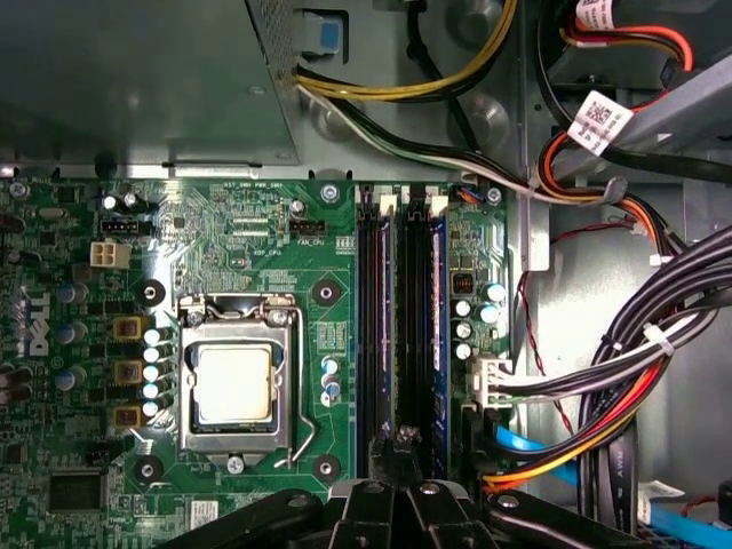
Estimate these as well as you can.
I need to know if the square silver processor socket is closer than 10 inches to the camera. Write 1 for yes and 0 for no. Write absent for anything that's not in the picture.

1

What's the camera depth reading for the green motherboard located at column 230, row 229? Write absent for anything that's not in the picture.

7.7 inches

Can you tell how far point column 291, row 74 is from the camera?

6.6 inches

